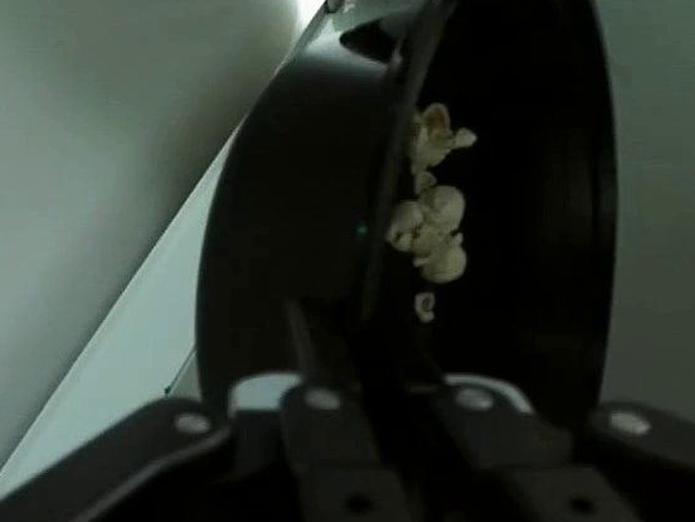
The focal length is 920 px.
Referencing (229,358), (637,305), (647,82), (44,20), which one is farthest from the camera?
(637,305)

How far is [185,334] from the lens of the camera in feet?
0.990

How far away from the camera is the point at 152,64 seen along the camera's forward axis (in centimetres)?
34.9

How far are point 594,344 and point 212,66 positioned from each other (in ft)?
0.641

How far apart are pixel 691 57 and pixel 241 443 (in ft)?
1.120

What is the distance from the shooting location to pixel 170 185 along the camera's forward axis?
1.210 ft

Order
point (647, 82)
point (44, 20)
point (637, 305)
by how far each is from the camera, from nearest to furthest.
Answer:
point (44, 20) → point (647, 82) → point (637, 305)

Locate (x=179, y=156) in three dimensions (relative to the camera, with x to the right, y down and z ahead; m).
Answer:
(-0.069, -0.043, 0.372)

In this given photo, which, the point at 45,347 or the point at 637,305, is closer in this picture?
the point at 45,347

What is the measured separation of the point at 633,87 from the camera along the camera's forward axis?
16.81 inches

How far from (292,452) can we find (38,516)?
0.103ft

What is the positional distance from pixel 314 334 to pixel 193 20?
0.826 feet

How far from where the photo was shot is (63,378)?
1.038ft

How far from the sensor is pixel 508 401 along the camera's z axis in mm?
135

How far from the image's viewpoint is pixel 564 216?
0.290 m

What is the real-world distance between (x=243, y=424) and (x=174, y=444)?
18 millimetres

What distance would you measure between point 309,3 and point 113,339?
0.705 ft

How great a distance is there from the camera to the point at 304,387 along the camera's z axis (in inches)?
5.24

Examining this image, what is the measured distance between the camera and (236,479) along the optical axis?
11.9 centimetres

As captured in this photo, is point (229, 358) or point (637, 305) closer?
point (229, 358)

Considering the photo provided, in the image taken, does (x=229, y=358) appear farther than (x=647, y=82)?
No

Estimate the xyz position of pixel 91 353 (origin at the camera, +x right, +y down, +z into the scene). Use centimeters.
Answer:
(-8.6, 3.2, 30.3)

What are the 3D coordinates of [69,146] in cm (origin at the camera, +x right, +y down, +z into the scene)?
(-9.5, -4.0, 30.8)
